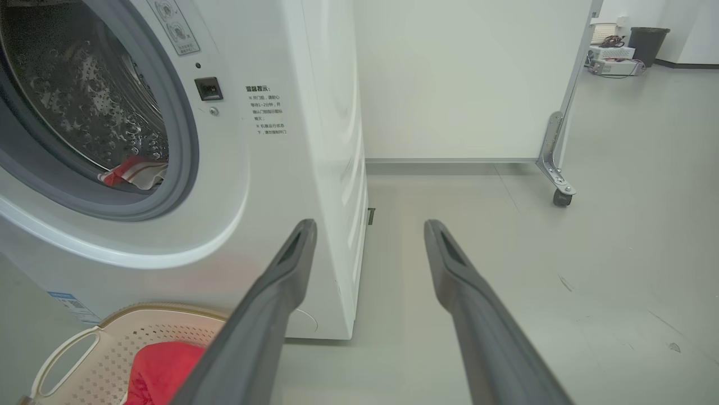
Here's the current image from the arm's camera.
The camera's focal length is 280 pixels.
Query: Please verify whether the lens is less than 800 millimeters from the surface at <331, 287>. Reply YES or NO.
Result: YES
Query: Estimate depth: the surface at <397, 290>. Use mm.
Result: That's 596 millimeters.
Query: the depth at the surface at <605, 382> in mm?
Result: Somewhere near 421 millimeters.
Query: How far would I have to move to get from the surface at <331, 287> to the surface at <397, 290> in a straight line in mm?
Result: Somewhere around 246 millimeters.
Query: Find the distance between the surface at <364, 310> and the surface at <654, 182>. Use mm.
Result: It's about 1020 millimeters.
